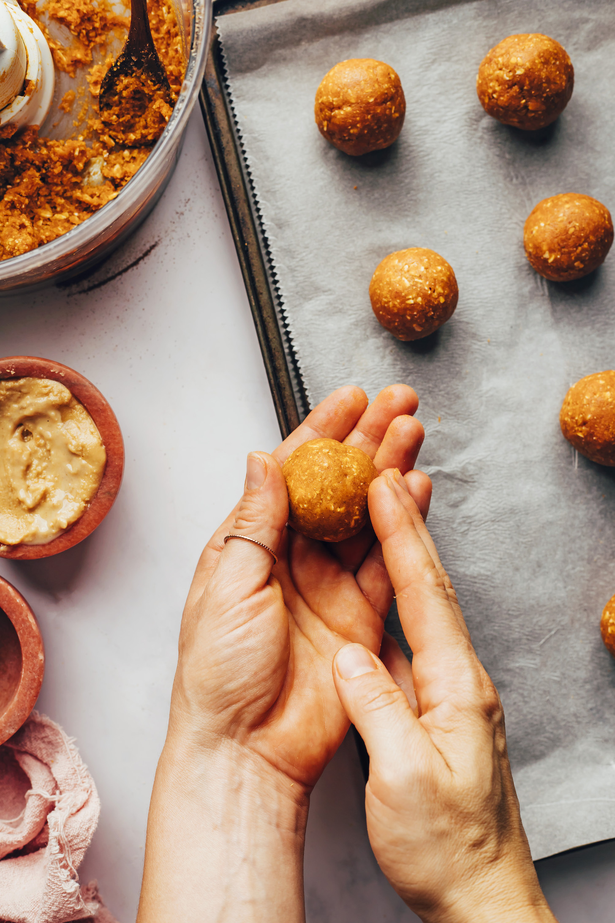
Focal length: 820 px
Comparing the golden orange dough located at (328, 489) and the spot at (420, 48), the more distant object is the spot at (420, 48).
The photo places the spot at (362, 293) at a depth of 15.0 in.
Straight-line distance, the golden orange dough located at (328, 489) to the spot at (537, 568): 4.9 in.
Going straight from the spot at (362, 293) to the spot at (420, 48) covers 4.6 in.
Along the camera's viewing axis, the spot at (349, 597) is 13.7 in out.
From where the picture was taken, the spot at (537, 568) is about 14.9 in away.
